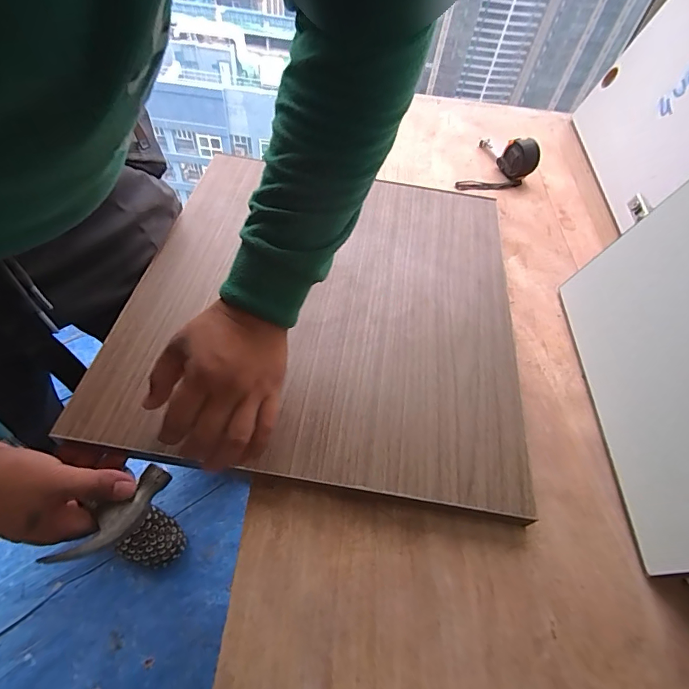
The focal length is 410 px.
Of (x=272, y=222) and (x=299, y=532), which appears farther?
(x=299, y=532)

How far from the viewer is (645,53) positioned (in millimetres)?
755

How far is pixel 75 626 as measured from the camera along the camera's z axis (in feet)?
2.579

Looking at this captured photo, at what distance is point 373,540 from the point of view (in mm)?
358

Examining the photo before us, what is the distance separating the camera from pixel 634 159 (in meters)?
0.688

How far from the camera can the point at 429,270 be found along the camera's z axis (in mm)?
531

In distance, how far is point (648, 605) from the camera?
351 mm

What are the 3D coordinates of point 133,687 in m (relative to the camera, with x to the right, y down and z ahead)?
(-0.388, 0.630, 0.741)

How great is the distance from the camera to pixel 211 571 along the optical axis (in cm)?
86.2

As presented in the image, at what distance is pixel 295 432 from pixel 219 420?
0.097m

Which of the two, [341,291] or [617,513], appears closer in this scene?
[617,513]

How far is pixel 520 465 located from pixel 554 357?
0.169m

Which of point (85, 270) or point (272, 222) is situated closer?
point (272, 222)

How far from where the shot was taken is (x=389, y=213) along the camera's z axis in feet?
1.954

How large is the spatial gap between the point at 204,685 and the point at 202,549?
0.771 feet

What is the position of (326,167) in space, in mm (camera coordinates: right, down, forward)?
(-13, -125, 294)

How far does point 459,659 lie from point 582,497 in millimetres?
189

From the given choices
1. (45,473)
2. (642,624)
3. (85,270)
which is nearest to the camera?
(45,473)

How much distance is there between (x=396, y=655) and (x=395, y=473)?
13.5cm

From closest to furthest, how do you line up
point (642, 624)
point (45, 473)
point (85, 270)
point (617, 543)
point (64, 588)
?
point (45, 473) → point (642, 624) → point (617, 543) → point (85, 270) → point (64, 588)

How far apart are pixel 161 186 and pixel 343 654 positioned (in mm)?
498

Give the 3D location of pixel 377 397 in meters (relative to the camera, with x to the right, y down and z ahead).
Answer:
(0.033, 0.054, 0.417)

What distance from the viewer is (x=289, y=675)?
0.298m
